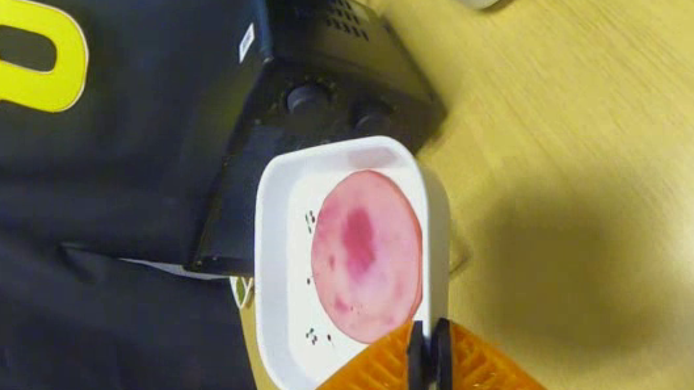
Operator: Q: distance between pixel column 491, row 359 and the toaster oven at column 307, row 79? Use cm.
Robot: Approximately 27.7cm.
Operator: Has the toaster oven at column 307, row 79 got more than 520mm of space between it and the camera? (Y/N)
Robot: N
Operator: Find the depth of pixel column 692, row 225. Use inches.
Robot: Roughly 7.0in.
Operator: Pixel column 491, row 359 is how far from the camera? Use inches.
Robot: Depth: 4.5in.
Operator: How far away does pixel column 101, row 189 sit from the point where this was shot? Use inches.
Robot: 34.8in or so.
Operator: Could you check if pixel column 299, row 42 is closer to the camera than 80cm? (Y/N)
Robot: Y
